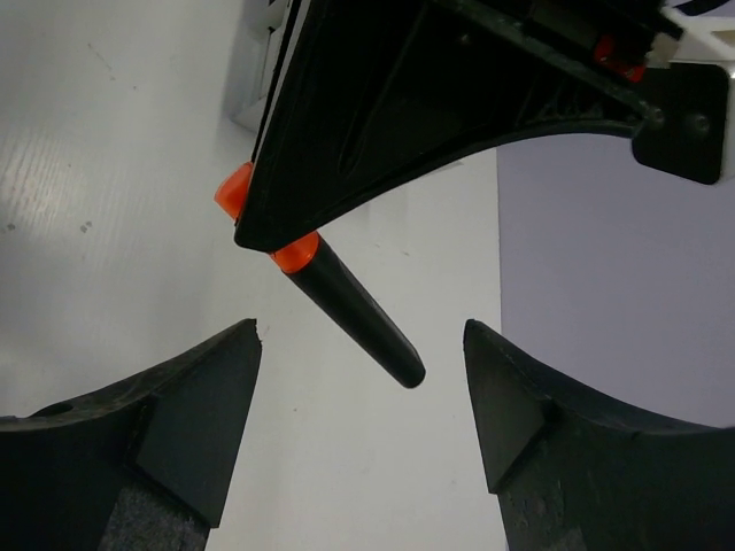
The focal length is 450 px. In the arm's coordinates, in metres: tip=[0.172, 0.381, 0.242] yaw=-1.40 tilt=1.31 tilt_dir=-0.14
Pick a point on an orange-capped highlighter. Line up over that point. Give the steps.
Orange-capped highlighter: pixel (310, 263)
Spot straight below the gripper: (102, 366)
Offset right in the picture ~ -0.017 m (measured parallel to the ground, though from here the point appears right of the landing spot)
Offset up in the picture ~ 0.021 m
Picture right, in the arm's axes = (cos(yaw), sin(yaw)) = (cos(-1.40), sin(-1.40)) = (0.170, -0.985)
Picture up, in the arm's axes = (-sin(yaw), cos(yaw)) = (0.985, 0.170)
Move = offset right * picture right + offset up * picture up = -0.017 * (0.170, -0.985) + 0.021 * (0.985, 0.170) = (0.018, 0.020) m
New position = tip + move = (0.172, 0.381) + (0.018, 0.020) = (0.190, 0.401) m
Length of the move = sqrt(0.018**2 + 0.020**2) = 0.027 m
Already lined up (within 0.02 m)? 0.027 >= 0.02, so no
